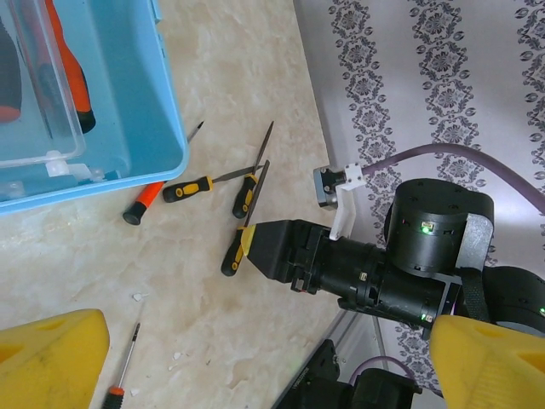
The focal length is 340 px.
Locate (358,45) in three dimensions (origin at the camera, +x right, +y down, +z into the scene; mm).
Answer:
(164, -291, 599)

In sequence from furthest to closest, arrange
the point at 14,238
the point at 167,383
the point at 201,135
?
the point at 201,135
the point at 167,383
the point at 14,238

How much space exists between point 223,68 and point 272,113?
0.105 metres

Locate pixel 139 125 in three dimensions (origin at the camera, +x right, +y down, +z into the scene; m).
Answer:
(-0.107, -0.068, 0.280)

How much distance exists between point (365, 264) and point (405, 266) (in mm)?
39

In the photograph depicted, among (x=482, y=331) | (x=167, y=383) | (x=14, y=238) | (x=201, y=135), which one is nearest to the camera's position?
(x=482, y=331)

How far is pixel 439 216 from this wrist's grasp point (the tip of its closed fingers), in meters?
0.184

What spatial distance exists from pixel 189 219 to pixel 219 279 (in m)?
0.076

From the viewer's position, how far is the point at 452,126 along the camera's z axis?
0.554 m

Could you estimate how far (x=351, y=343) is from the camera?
0.618m

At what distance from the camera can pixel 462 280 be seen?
0.811 ft

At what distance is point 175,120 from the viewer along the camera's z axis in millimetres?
257

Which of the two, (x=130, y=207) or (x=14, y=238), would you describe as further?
(x=130, y=207)

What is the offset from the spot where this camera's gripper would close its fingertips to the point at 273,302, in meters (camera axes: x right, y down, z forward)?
(0.008, 0.091, 0.350)

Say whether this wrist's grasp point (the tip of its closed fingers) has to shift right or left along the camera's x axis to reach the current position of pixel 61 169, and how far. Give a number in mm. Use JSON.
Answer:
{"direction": "left", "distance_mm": 102}

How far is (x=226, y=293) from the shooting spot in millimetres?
377

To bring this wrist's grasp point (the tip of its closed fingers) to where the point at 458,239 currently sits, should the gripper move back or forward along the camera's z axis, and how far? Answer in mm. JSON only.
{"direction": "forward", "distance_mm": 147}

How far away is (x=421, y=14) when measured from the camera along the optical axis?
534mm

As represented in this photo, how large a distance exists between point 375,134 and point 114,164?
1.597 feet

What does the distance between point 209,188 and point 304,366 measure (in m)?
0.307

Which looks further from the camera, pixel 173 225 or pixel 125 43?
pixel 173 225

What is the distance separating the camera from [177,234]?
33.2cm

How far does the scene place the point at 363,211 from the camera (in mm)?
682

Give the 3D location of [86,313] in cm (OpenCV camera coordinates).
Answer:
(-4.7, 2.8, 8.7)

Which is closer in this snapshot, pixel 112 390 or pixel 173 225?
pixel 112 390

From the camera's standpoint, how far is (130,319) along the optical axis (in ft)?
0.928

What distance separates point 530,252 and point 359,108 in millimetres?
374
